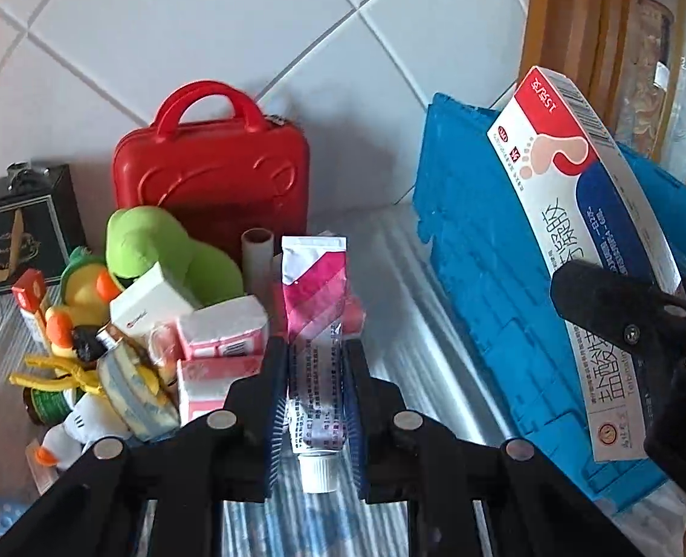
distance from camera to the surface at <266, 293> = 53 cm.
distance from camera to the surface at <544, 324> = 31 cm.
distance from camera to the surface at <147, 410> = 31 cm.
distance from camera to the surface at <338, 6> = 54 cm.
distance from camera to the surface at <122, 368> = 31 cm.
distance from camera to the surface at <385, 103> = 71 cm.
